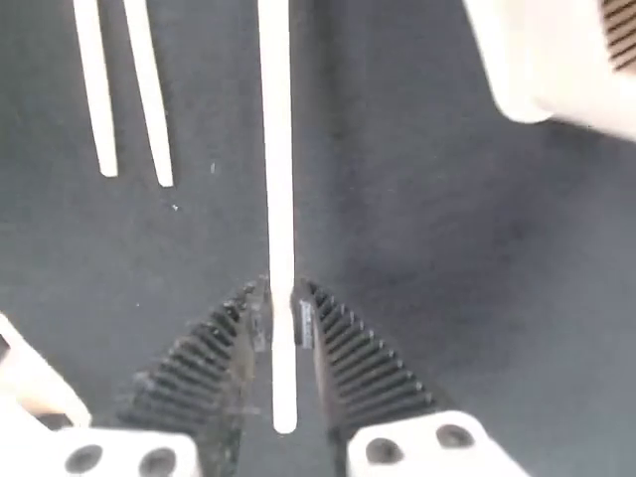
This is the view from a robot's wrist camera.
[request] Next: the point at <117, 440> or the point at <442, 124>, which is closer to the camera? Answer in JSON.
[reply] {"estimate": "point at <117, 440>"}
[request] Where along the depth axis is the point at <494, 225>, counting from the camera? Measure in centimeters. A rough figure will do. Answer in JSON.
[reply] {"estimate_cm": 20}
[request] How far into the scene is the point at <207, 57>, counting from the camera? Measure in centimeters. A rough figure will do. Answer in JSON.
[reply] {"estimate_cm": 16}
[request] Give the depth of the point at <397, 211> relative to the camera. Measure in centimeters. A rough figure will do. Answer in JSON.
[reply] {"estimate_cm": 19}
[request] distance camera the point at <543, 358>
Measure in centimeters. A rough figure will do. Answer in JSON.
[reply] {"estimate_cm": 23}
